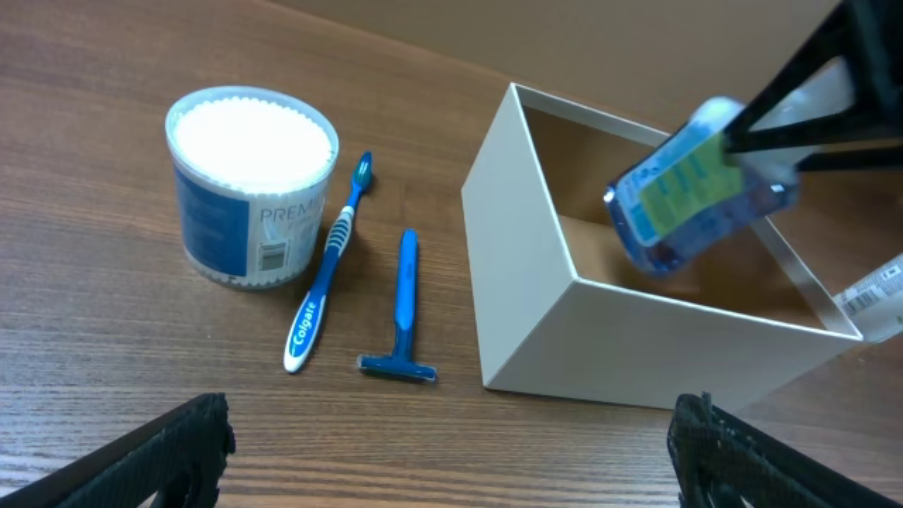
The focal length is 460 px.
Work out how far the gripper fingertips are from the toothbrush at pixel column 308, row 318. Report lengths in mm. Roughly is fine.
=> 170 millimetres
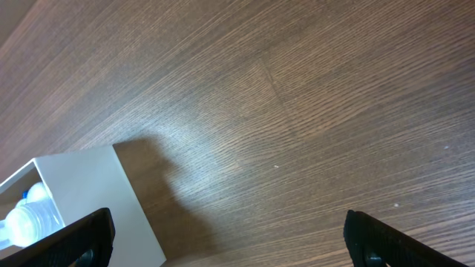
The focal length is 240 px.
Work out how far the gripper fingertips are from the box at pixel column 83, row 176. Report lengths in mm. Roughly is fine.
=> 272 millimetres
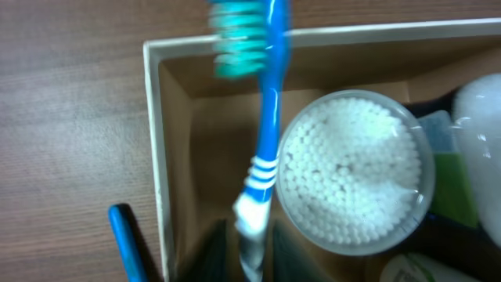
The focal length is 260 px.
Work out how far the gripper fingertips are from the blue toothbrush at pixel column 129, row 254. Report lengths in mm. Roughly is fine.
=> 137 millimetres
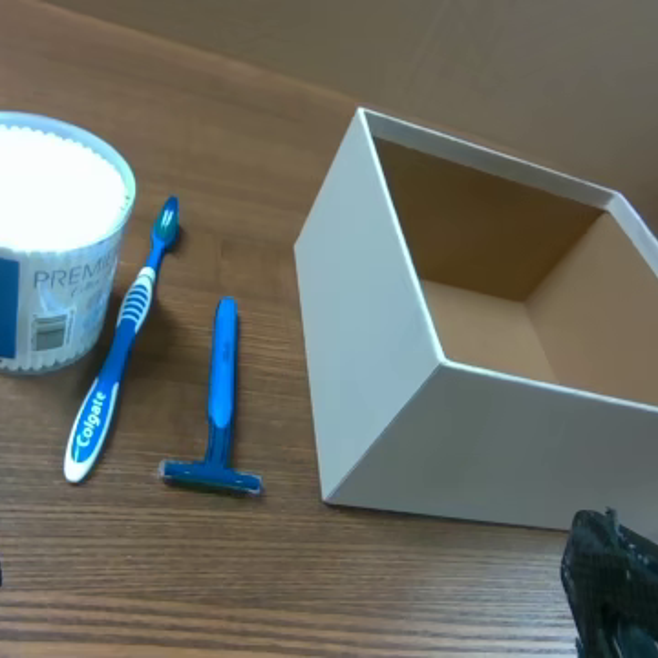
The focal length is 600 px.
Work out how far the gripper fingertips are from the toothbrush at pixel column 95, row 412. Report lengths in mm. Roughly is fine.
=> 171 millimetres
